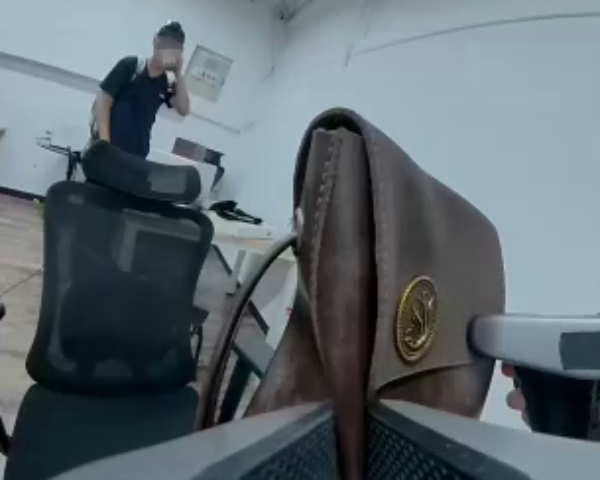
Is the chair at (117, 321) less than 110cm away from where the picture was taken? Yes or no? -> yes
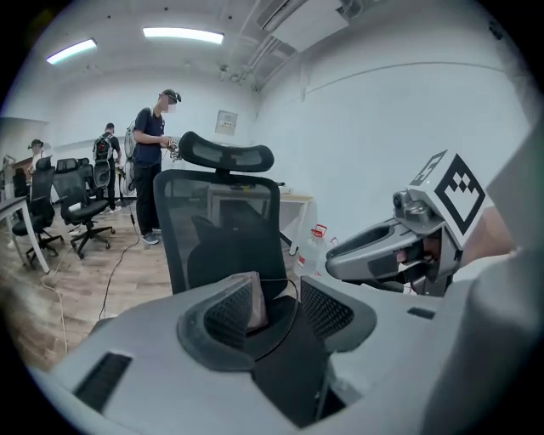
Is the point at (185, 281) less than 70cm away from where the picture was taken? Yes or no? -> yes
